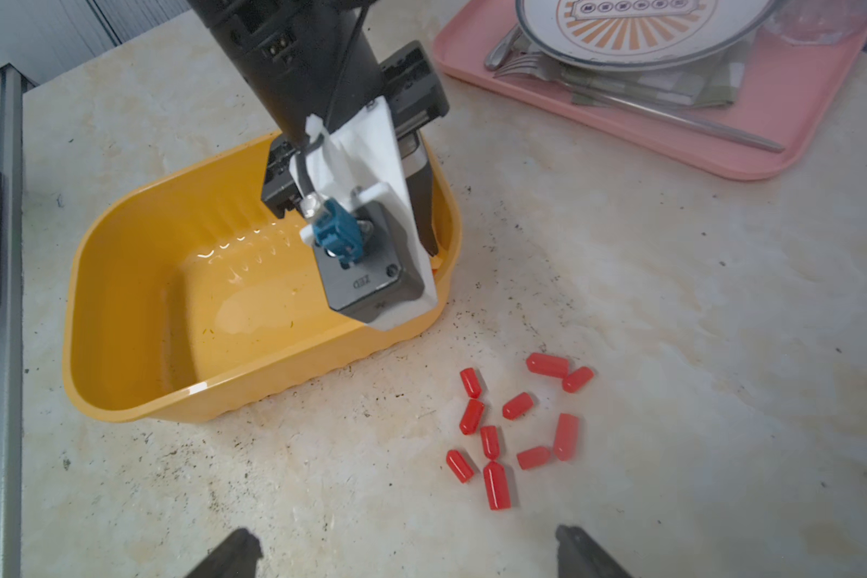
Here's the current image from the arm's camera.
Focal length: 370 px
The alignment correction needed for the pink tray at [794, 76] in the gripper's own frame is 29 centimeters right and 12 centimeters up.
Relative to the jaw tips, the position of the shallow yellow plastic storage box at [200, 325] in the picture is higher.
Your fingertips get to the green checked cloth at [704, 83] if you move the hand 22 centimeters right, 12 centimeters up and 26 centimeters forward.
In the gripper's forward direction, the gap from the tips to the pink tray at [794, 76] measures 27 centimeters.
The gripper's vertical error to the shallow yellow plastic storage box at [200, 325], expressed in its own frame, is 4 centimeters down.
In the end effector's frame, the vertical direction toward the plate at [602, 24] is up.
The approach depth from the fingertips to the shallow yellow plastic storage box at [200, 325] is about 19 centimeters.
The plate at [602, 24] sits 31 centimeters from the camera.
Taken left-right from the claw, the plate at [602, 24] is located 16 centimeters right.
